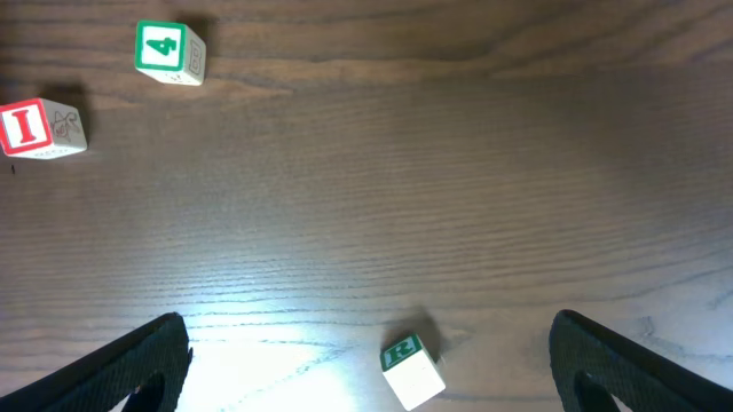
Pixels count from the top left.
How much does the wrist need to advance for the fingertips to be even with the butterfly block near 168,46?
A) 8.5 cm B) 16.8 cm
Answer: B)
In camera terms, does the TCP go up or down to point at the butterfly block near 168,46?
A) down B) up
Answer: B)
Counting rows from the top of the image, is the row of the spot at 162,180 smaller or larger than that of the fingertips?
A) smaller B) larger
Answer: A)
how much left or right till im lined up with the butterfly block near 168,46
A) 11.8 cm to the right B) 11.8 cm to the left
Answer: B)
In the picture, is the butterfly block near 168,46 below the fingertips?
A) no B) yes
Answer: A)
